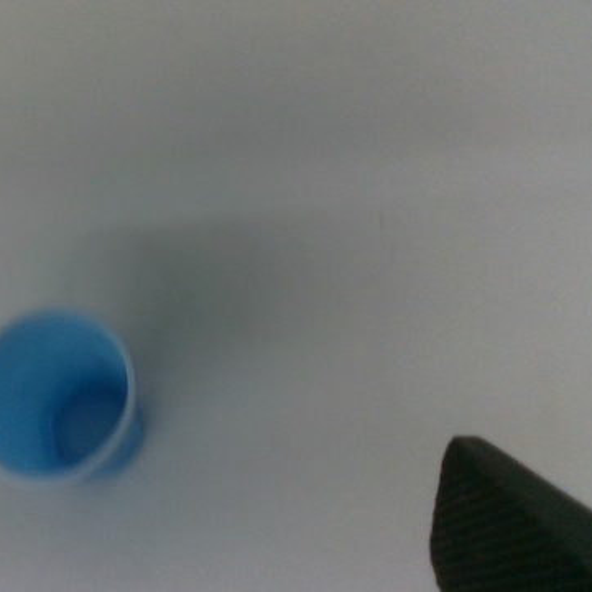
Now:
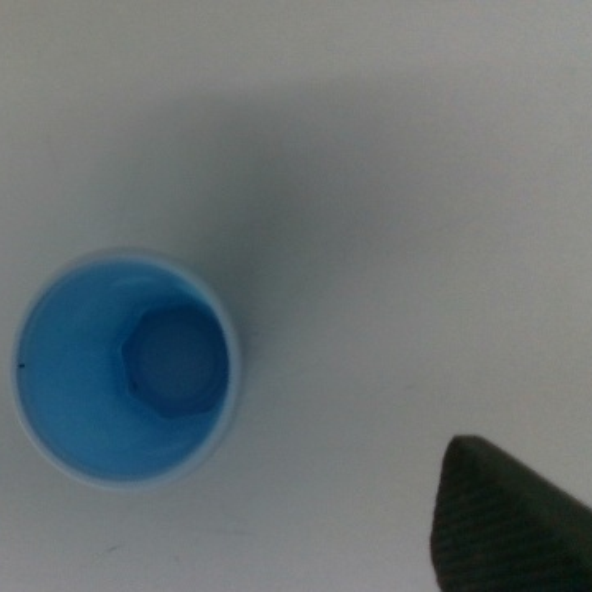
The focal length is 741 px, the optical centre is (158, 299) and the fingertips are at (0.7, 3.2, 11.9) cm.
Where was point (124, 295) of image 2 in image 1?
[57, 365]
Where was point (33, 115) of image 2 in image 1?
out of view
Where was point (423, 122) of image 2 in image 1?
[280, 251]
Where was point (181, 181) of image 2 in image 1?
[106, 290]
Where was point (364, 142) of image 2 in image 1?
[239, 263]
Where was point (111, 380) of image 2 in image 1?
[42, 443]
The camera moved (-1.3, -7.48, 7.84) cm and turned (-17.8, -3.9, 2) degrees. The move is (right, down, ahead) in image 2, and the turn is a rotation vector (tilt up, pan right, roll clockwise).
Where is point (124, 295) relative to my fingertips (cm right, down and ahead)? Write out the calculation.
Match in image 1: (57, 365)
Lens distortion: small
Corrected for the turn = (57, 365) rotated by (17.8, 3.9, -2) degrees = (105, 135)
Disparity in y = 135 − 295 = -160 px
Pixels from centre = 135 − 299 = -164 px
Depth = (focal length × move down − pixels from centre × move ahead) / disparity = (741 × (-7.48) − (-164) × 7.84) / (-160) = (-5542.68 − (-1285.76)) / (-160) = -4256.92 / (-160) = 26.6 cm
Right of the camera = (x − centre x) × depth / focal length = (124 − 158) × 26.6 / 741 = -1.2 cm
Down from the camera = (y − centre y) × depth / focal length = (295 − 299) × 26.6 / 741 = -0.1 cm
From the fingertips = (right, down, depth) − fingertips = (-1.2, -0.1, 26.6) − (0.7, 3.2, 11.9) = (-1.9, -3.3, 14.7) cm
Between the fingers? no
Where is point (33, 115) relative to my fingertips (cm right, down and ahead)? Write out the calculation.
Match in image 1: out of view, so can't triangulate
Depth by eye ≈ 31.5 cm
Right of the camera = (x − centre x) × depth / focal length = (33 − 158) × 31.5 / 741 = -5.3 cm
Down from the camera = (y − centre y) × depth / focal length = (115 − 299) × 31.5 / 741 = -7.8 cm
From the fingertips = (right, down, depth) − fingertips = (-5.3, -7.8, 31.5) − (0.7, 3.2, 11.9) = (-6.0, -11.0, 19.6) cm
Between the fingers? no
